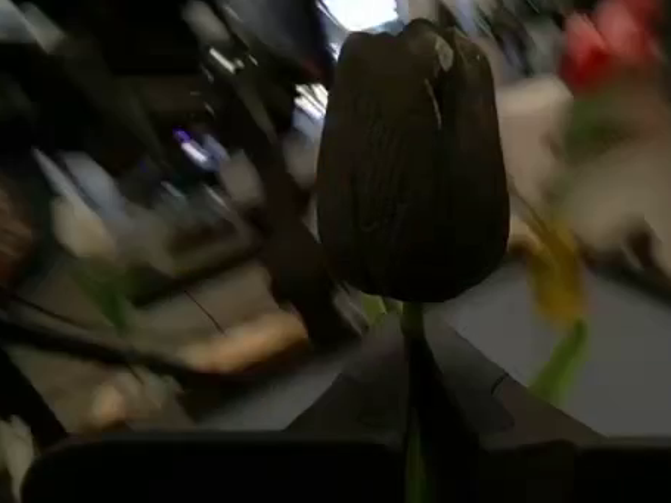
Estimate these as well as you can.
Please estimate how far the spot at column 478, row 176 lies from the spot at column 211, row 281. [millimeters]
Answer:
965
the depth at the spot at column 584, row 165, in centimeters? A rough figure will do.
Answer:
311
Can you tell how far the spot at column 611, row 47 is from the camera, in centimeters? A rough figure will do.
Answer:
43
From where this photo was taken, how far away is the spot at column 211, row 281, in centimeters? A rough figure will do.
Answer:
100
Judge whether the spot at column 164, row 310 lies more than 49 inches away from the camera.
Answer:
no
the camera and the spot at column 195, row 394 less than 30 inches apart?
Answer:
yes
